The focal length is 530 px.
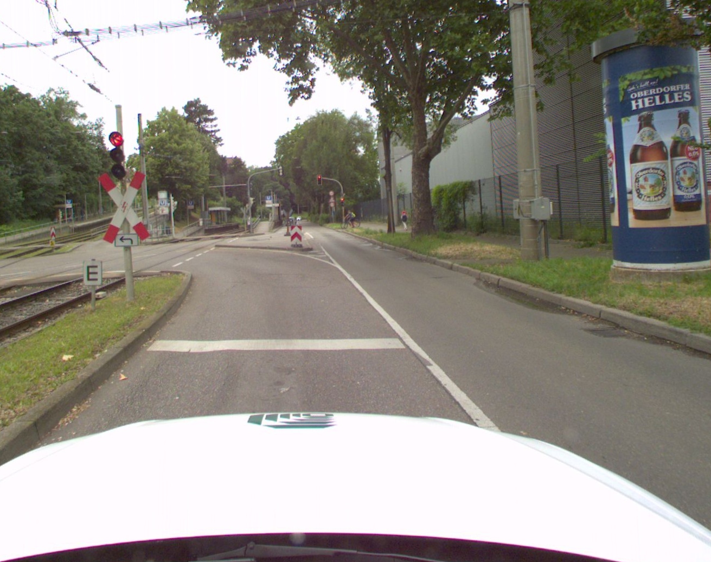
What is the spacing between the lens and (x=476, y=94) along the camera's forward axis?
2057 centimetres

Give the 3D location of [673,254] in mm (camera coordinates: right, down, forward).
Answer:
(4981, -479, 9197)

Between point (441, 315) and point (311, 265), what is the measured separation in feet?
27.7

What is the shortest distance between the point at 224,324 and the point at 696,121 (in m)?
8.04

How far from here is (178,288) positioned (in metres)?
10.2

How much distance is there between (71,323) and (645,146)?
939 centimetres

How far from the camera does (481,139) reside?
113 ft

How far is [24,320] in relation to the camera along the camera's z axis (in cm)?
811

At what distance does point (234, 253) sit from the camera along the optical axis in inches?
880

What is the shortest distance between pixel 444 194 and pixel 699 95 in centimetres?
2121

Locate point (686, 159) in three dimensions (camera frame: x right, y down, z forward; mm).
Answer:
(5160, -1958, 8969)

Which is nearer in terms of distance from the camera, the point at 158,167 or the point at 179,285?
the point at 179,285

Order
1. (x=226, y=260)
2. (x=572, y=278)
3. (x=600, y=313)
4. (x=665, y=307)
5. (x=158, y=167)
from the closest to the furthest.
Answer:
(x=665, y=307) → (x=600, y=313) → (x=572, y=278) → (x=226, y=260) → (x=158, y=167)

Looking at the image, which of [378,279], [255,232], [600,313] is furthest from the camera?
[255,232]

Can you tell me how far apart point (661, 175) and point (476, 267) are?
513 cm

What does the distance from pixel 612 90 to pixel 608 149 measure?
39.8 inches

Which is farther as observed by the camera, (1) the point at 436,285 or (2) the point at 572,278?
(1) the point at 436,285

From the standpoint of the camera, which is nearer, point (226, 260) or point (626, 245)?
point (626, 245)

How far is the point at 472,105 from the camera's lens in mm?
21038

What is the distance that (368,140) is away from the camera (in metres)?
73.5

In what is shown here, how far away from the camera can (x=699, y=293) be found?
26.6ft

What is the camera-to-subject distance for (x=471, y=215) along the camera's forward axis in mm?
27749

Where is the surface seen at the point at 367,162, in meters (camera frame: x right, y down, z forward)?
(1.36, -17.28, 76.89)
